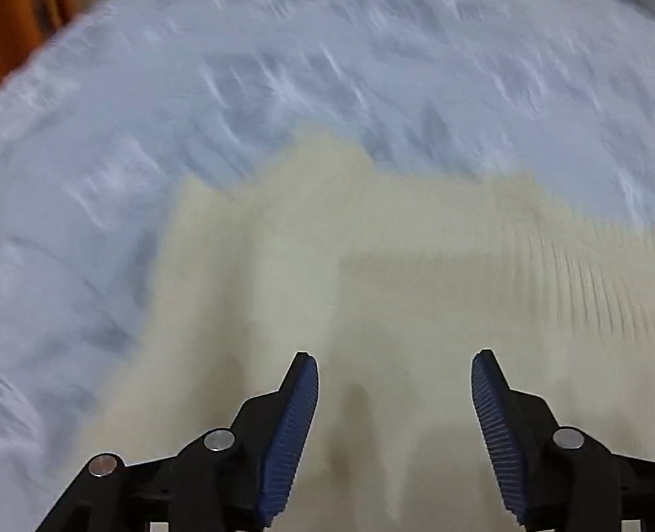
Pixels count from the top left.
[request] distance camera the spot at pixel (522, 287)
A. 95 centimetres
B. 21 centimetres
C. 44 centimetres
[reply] B
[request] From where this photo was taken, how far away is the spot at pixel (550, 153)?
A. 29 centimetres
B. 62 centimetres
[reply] A
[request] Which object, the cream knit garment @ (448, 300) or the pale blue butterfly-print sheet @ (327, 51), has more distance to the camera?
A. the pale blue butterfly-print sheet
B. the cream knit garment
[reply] A
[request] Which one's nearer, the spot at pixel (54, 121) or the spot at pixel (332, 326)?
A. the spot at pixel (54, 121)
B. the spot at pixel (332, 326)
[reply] B
